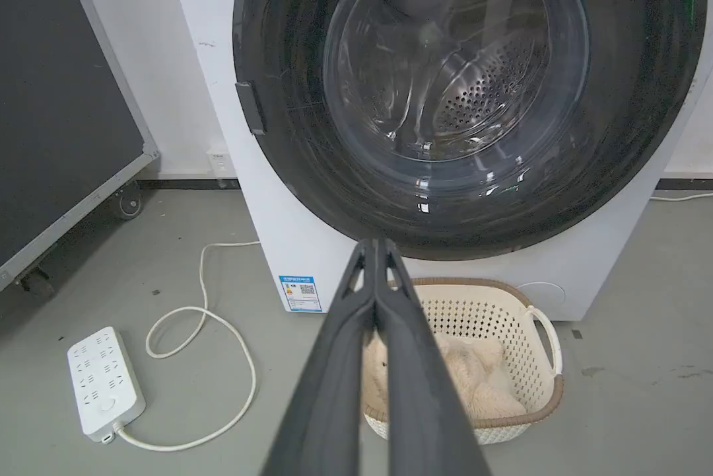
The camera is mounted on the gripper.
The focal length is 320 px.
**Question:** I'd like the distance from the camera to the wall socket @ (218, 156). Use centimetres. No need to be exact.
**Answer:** 109

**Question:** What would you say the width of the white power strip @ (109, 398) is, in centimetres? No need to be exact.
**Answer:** 11

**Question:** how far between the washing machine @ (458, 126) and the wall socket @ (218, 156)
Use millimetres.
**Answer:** 923

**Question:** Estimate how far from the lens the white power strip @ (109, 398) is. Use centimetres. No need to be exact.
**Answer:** 56

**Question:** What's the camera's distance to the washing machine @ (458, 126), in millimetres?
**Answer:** 456

